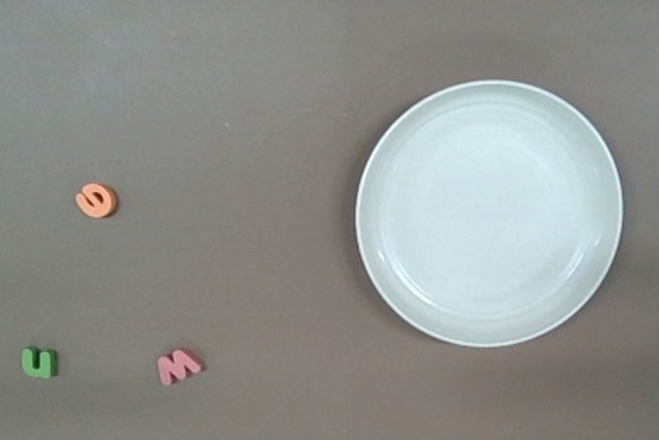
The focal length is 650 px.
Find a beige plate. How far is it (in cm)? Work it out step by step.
Location: (489, 213)
Endpoints: (356, 214), (622, 214)
Size in pixels = 622 - 356 = 266 px
Real size ≈ 19.8 cm
Distance = focal length * real size / size in pixels = 650 * 19.8 / 266 = 48.4 cm
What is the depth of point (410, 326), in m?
0.53
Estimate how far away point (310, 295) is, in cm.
52.5
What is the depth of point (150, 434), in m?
0.56
